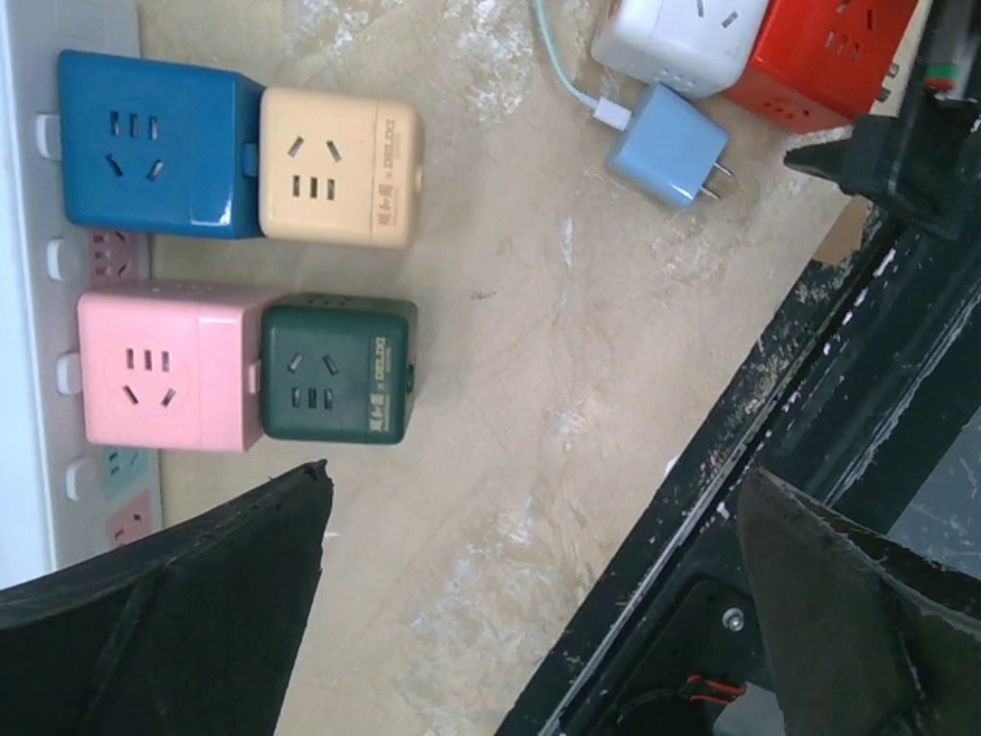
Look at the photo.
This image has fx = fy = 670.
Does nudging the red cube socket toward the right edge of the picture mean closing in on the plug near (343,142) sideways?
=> No
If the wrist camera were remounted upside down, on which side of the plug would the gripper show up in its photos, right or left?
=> Left
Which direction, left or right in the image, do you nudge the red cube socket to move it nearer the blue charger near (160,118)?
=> Left
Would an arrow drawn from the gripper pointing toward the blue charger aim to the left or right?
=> Left
